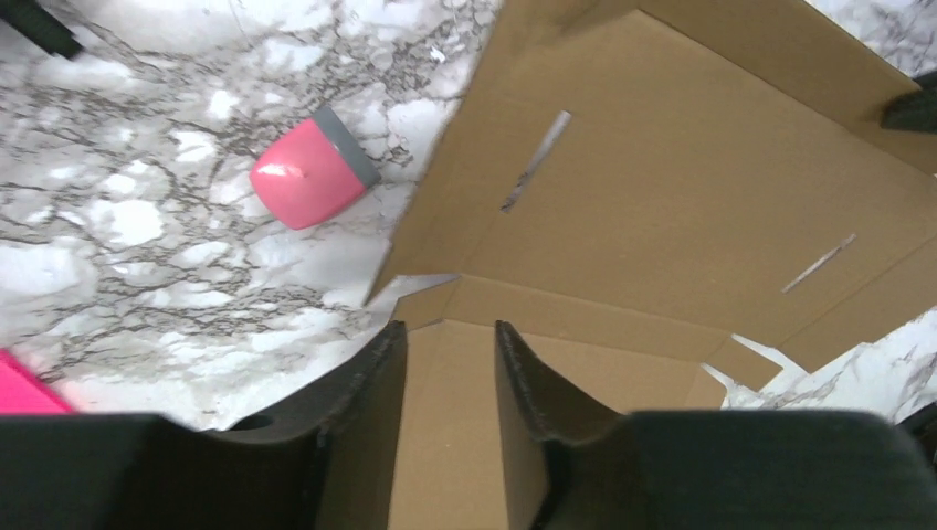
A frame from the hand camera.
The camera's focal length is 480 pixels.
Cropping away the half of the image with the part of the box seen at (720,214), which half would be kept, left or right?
Left
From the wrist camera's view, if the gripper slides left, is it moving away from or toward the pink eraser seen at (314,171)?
Toward
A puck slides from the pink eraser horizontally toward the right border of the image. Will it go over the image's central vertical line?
Yes
